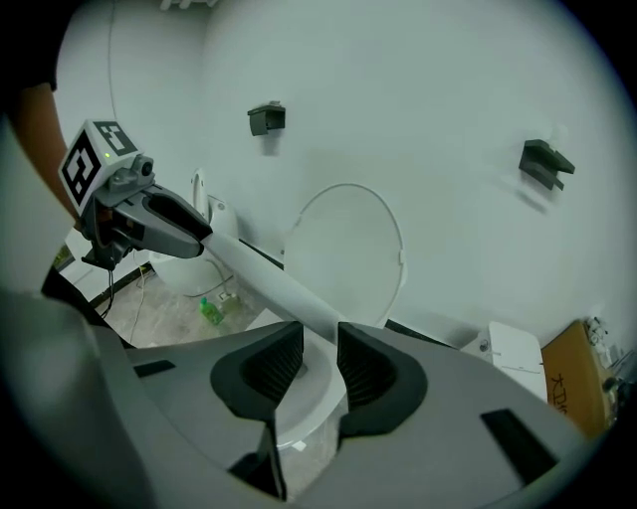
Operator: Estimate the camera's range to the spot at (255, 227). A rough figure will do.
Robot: about 113 centimeters
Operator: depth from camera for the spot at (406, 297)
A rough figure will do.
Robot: about 70 centimeters
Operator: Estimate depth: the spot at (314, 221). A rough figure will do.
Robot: about 40 centimeters
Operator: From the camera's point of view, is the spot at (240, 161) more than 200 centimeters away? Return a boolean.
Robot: false
